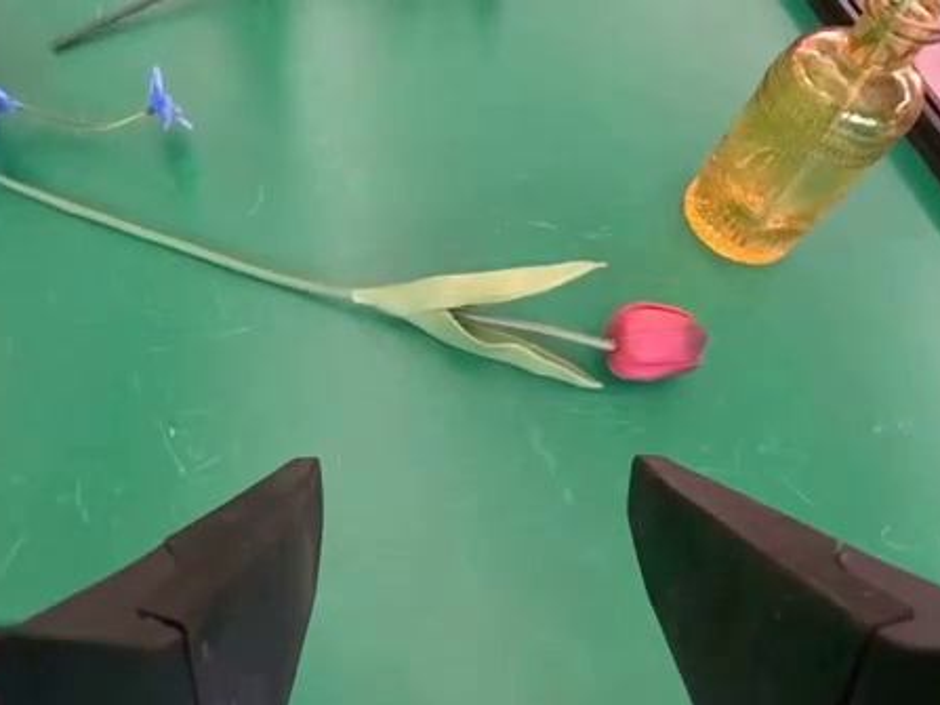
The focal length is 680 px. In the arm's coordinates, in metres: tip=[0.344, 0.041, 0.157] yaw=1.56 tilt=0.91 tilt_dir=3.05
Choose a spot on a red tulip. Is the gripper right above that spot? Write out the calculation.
Red tulip: pixel (659, 337)
Where the gripper would land: (386, 658)
Error right in the image ≈ 0.115 m
Error up in the image ≈ 0.127 m
Image right, in the arm's axes = (cos(yaw), sin(yaw)) = (cos(1.56), sin(1.56)) = (0.011, 1.000)
Image up, in the arm's axes = (-sin(yaw), cos(yaw)) = (-1.000, 0.011)
Move = error right × image right + error up × image up = 0.115 × (0.011, 1.000) + 0.127 × (-1.000, 0.011) = (-0.126, 0.116) m
Target = tip + move = (0.344, 0.041) + (-0.126, 0.116) = (0.218, 0.157) m
Length of the move = √((-0.126)² + 0.116²) = 0.171 m
Lined up (within 0.02 m)? 0.171 ≥ 0.02, so no
